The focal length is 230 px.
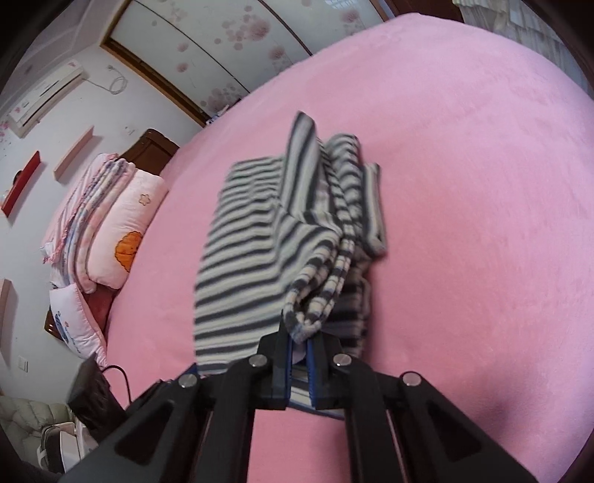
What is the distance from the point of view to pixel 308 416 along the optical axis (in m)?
0.14

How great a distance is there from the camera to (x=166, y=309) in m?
0.37

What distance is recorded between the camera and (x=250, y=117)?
0.71 metres

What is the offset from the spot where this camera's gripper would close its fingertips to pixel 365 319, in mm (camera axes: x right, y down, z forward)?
(46, 8, 19)

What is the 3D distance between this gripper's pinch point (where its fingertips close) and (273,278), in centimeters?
7.8

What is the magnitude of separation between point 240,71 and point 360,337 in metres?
2.23

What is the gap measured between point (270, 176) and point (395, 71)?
12.27 inches

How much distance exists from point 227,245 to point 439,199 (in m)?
0.23

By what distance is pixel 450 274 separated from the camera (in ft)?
0.41

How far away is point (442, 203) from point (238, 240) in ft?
0.70

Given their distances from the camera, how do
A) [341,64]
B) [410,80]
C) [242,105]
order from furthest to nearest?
[242,105], [341,64], [410,80]

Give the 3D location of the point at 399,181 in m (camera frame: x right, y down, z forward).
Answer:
(0.092, -0.067, 0.184)

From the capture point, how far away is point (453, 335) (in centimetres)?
10.9

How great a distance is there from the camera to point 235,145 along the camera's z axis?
1.973 ft

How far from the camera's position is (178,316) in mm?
323

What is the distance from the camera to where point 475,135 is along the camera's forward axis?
146 mm

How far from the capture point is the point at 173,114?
5.608 ft

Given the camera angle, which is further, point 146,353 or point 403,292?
point 146,353

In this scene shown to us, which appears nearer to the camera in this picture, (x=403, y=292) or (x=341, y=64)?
(x=403, y=292)

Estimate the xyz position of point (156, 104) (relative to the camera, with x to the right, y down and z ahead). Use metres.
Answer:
(-1.391, -1.488, 1.543)

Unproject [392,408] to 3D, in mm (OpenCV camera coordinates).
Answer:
(33, 53, 61)

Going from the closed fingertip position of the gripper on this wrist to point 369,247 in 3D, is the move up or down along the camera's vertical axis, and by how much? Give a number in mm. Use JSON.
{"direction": "up", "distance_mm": 43}

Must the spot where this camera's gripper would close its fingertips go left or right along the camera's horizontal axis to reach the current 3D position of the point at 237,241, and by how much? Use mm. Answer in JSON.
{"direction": "left", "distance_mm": 71}

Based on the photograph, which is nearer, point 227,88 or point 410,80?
point 410,80

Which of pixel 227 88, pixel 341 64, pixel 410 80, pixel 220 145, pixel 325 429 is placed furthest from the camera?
pixel 227 88

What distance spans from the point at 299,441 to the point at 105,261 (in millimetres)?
1007

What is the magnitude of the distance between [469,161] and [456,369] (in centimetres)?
16.6
